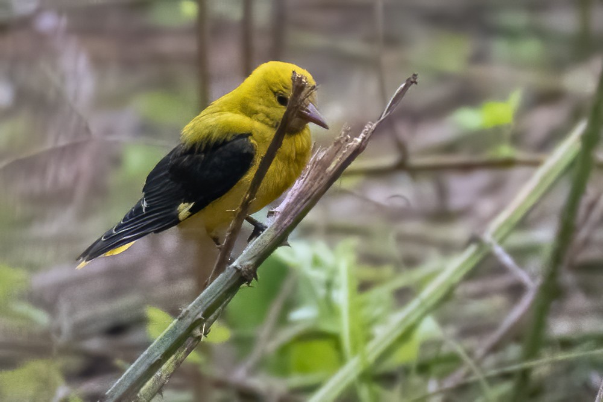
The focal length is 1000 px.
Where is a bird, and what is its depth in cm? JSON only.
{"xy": [221, 162], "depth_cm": 75.5}
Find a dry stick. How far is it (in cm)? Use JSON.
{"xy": [261, 171], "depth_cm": 61.6}
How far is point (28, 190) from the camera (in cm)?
84.4
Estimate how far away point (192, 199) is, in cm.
73.3
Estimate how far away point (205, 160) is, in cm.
75.9
